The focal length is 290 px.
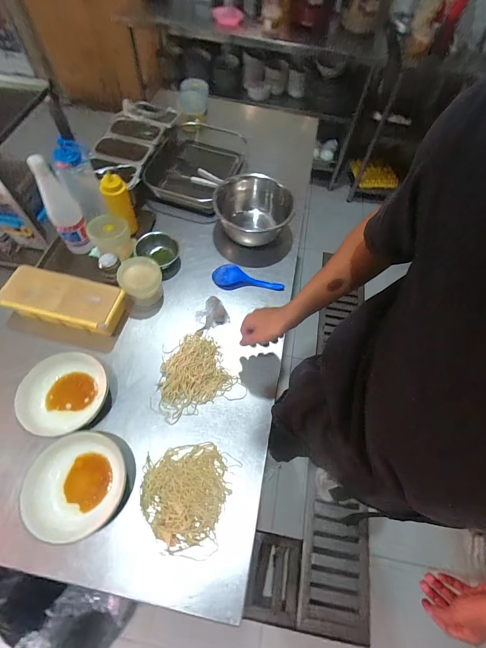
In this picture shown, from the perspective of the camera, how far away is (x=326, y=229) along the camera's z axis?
2.259 meters

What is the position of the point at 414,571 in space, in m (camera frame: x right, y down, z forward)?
(0.666, 0.962, 1.132)

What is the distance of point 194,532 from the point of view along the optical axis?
523 millimetres

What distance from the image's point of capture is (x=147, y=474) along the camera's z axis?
0.572 metres

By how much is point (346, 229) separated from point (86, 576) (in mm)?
2415

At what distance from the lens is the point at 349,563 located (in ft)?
3.848

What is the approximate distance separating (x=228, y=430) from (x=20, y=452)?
1.360ft

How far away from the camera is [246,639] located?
105.3 cm

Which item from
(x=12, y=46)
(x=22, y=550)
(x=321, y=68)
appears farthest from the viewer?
(x=12, y=46)

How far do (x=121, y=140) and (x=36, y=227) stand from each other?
2.224ft

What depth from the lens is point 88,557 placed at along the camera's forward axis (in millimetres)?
501

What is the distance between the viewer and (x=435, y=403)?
36.1 centimetres

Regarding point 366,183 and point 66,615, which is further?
point 366,183

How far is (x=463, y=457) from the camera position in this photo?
0.338m

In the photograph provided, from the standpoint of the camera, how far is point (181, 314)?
0.784 m

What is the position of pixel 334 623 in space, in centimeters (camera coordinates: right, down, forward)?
(33.8, 110.4, 107.3)

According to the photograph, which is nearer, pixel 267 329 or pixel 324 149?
pixel 267 329

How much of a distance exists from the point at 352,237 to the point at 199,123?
83.5cm

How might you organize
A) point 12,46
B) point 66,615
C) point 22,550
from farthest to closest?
point 12,46, point 66,615, point 22,550

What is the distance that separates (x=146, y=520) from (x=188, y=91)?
1.252m

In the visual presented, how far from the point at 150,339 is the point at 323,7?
1.735 metres

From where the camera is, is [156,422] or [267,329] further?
[156,422]

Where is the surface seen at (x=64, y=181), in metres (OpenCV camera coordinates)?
(-0.410, -0.328, 0.669)
